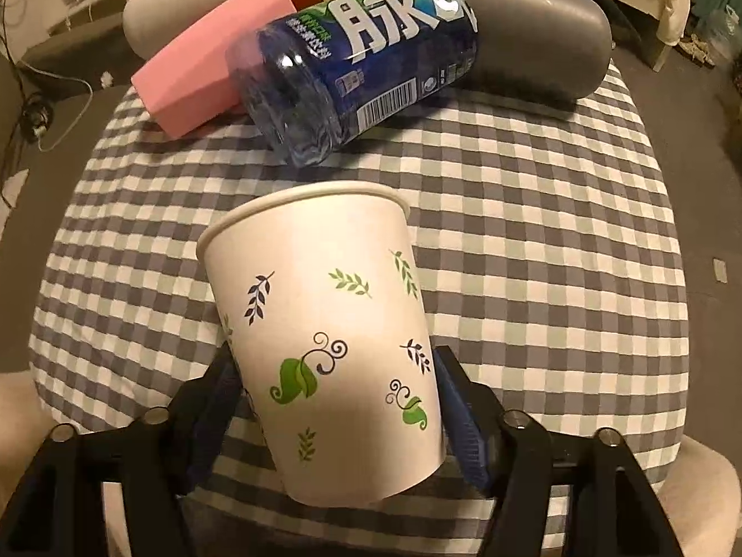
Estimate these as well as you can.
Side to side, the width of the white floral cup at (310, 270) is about 53 mm.
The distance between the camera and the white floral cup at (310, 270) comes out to 81 mm.
